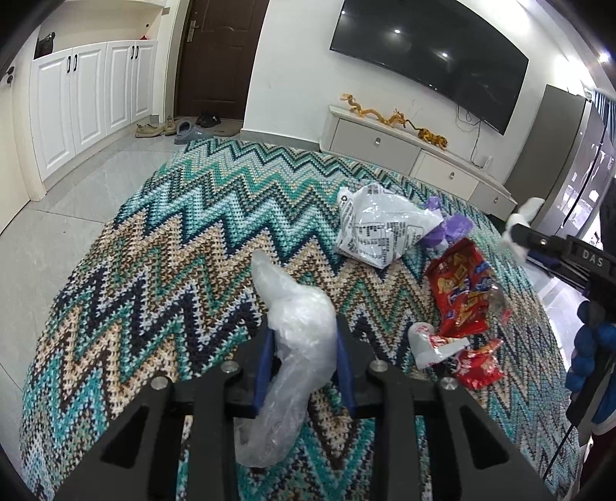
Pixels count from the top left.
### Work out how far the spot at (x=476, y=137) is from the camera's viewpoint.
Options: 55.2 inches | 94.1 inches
55.2 inches

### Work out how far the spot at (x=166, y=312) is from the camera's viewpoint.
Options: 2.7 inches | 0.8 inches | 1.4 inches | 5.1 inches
5.1 inches

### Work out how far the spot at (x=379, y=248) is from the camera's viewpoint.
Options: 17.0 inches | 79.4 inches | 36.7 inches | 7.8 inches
7.8 inches

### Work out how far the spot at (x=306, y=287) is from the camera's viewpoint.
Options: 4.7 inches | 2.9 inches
4.7 inches

